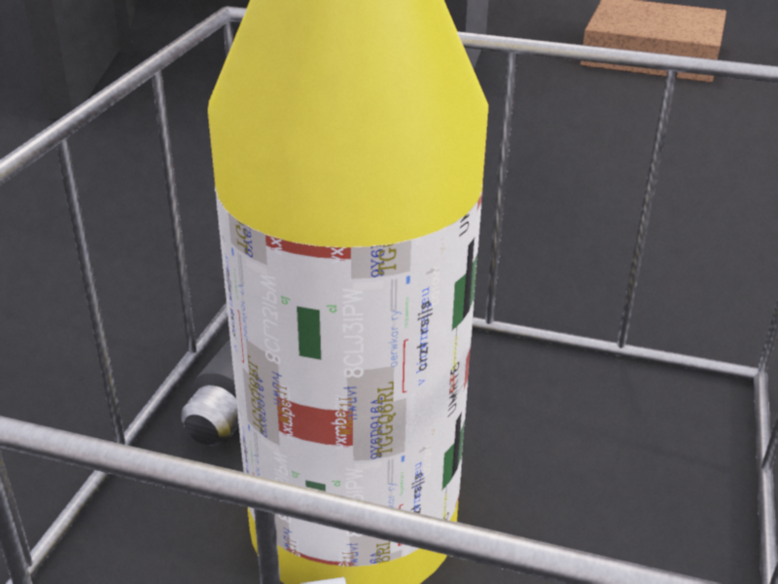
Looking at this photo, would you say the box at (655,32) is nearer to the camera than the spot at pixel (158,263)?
no
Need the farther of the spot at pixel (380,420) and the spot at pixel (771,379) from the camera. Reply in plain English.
The spot at pixel (771,379).
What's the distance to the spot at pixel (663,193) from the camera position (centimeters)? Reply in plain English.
The camera is 46.0 cm from the spot at pixel (663,193).
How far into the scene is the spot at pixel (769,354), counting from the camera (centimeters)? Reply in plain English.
33.1 cm from the camera.
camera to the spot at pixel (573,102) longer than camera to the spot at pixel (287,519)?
yes
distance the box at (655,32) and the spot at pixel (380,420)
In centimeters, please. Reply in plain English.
Approximately 44.0 cm.
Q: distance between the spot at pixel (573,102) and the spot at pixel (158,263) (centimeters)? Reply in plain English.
Approximately 27.3 cm.
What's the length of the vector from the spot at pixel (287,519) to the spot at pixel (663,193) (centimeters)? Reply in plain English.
My estimate is 28.7 cm.
